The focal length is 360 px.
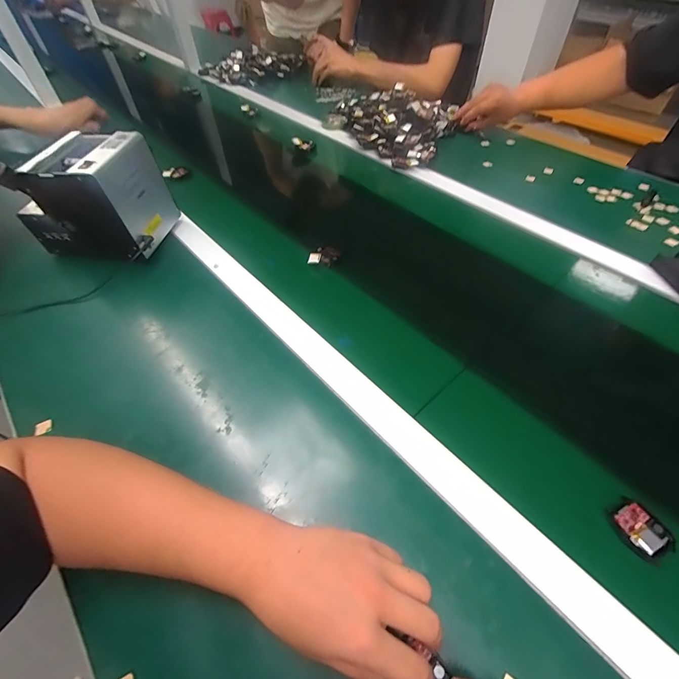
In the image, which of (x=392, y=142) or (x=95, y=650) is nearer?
(x=95, y=650)

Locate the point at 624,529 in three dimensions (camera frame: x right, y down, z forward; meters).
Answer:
(0.252, 0.168, 0.316)

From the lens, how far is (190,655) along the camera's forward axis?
28.6 cm

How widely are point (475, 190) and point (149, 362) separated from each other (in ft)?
2.161

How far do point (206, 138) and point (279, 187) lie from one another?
401mm

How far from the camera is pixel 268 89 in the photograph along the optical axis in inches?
41.61

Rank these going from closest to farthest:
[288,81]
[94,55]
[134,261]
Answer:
[134,261], [288,81], [94,55]

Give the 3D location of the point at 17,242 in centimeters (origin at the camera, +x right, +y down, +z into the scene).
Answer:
(-50.6, -15.2, 56.2)

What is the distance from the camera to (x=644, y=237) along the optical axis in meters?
0.588

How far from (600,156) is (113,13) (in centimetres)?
268.9

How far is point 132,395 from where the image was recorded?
1.421ft

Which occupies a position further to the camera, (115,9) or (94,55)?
(115,9)

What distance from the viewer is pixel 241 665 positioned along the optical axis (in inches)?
11.17

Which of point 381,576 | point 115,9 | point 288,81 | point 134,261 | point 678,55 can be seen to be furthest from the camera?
point 115,9

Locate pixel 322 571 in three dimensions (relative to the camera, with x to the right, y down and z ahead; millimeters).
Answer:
(-12, 159, 246)

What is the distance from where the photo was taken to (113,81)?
5.294ft

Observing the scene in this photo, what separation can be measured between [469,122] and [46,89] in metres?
0.996

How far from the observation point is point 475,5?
0.905m

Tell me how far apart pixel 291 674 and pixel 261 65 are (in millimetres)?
1318

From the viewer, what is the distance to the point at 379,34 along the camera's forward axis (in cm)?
119.6

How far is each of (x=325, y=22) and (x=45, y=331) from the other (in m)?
1.415

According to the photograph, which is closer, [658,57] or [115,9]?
[658,57]

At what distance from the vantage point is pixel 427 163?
0.731 meters
